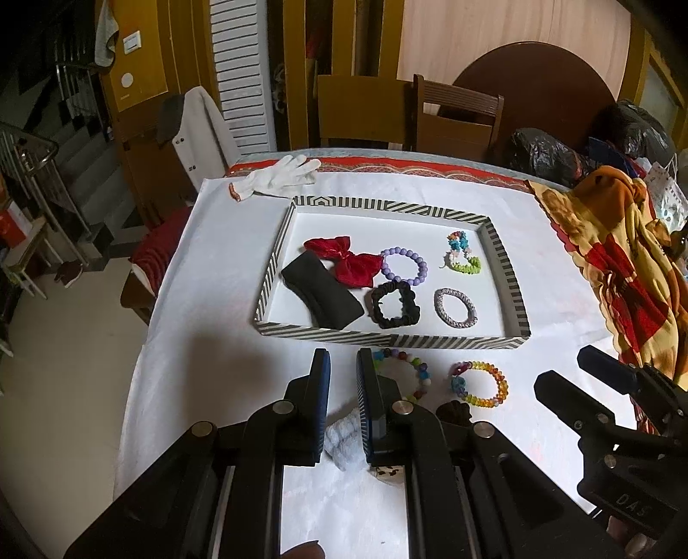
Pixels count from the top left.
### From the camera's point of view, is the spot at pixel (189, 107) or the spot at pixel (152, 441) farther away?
The spot at pixel (189, 107)

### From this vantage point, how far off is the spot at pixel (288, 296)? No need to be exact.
0.33 m

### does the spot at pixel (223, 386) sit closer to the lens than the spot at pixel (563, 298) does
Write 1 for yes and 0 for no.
1

